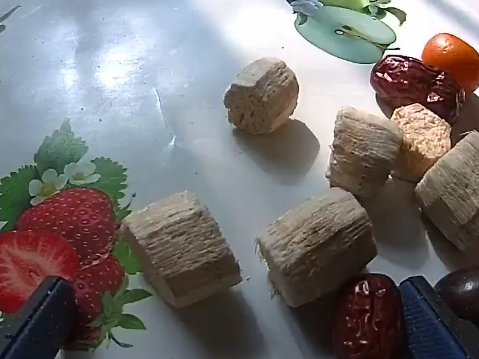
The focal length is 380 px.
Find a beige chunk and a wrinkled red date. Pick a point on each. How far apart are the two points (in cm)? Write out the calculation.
Beige chunk: at (177, 241), depth: about 9.4 cm
Wrinkled red date: at (399, 80), depth: about 14.6 cm
Difference in the image plane: about 10.0 cm
Depth difference = 14.6 - 9.4 = 5.2 cm
Total distance = sqrt(difference in the image plane^2 + depth difference^2) = sqrt(10.0^2 + 5.2^2) = 11.3 cm
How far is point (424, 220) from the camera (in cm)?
12.6
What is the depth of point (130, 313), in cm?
10.8
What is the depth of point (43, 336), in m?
0.085
